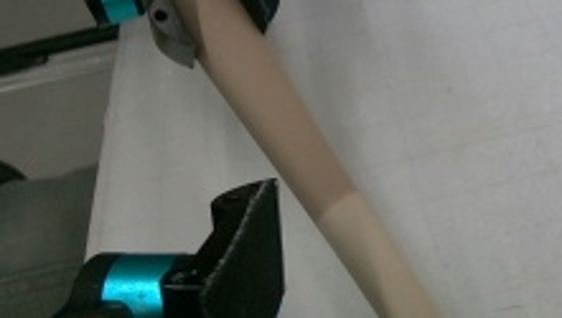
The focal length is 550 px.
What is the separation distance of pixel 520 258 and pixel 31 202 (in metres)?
0.249

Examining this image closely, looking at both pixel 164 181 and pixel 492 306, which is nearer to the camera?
pixel 492 306

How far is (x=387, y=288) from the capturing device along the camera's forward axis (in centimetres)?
12.9

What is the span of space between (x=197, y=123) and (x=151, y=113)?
25 millimetres

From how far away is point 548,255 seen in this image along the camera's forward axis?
0.520 ft

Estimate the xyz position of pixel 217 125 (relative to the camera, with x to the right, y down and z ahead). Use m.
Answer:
(-0.025, -0.013, 0.238)

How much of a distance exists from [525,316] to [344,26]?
0.159 meters

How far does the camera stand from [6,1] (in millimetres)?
1737

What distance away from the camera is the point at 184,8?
18.8cm

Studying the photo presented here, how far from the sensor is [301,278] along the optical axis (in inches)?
7.05

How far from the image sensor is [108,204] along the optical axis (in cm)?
22.5

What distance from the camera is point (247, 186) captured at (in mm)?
99

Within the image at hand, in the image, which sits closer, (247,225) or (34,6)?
(247,225)

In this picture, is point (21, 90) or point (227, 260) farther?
point (21, 90)

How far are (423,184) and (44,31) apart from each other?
5.138 feet

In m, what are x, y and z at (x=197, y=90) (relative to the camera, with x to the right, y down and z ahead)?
(-0.035, -0.030, 0.257)

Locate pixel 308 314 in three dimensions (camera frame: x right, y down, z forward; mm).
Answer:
(9, 48, 170)

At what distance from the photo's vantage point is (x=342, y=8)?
0.878 ft

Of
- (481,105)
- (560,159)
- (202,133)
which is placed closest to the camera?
(560,159)

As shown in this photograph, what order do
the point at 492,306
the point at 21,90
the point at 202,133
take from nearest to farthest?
the point at 492,306, the point at 202,133, the point at 21,90

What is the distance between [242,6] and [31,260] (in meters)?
0.169

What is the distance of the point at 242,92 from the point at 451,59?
104mm

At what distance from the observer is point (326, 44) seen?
0.254 metres
